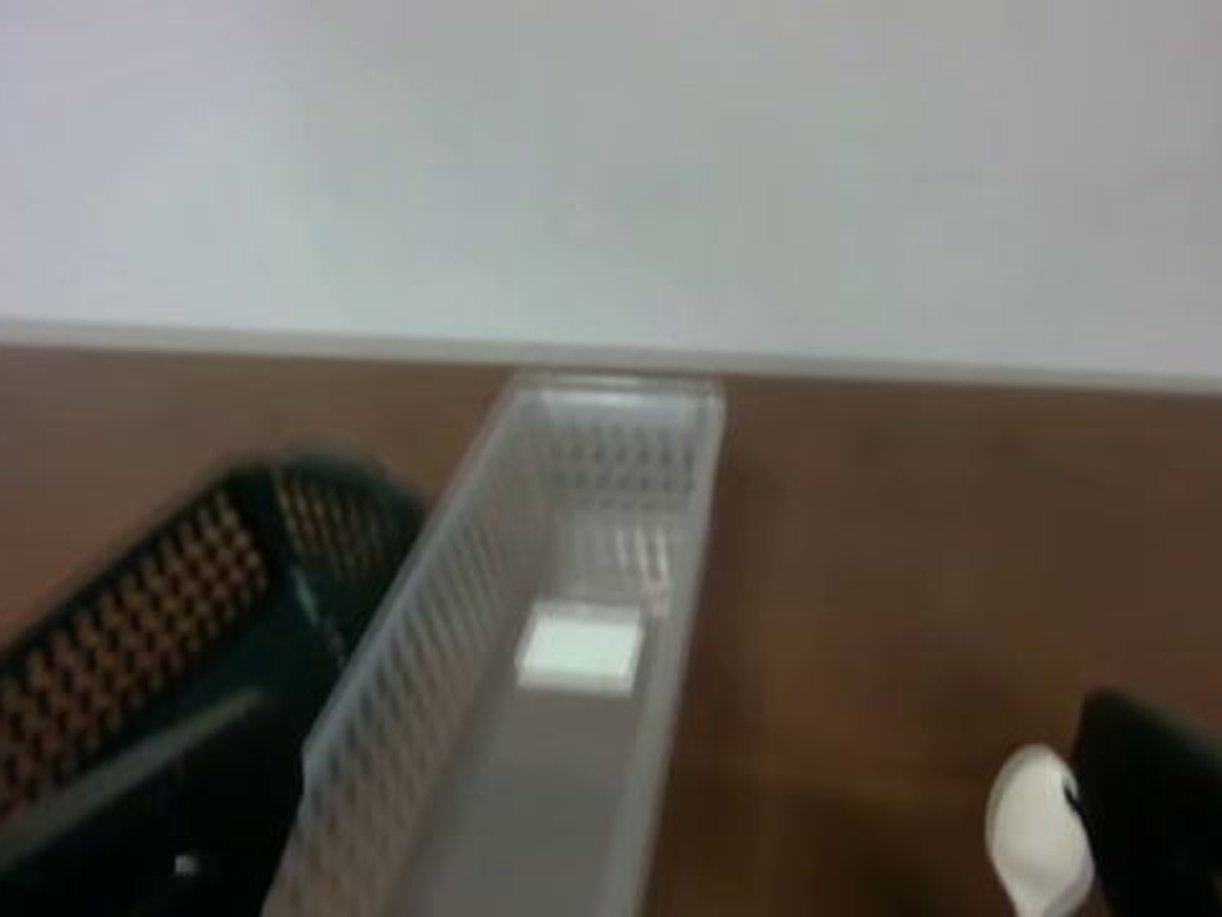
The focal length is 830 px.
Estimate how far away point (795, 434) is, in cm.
54.8
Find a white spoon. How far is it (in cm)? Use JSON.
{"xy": [1037, 831], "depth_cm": 33.7}
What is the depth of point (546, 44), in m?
0.514
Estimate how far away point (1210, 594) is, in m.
0.429
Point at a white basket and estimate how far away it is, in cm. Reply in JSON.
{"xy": [482, 778], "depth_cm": 37.3}
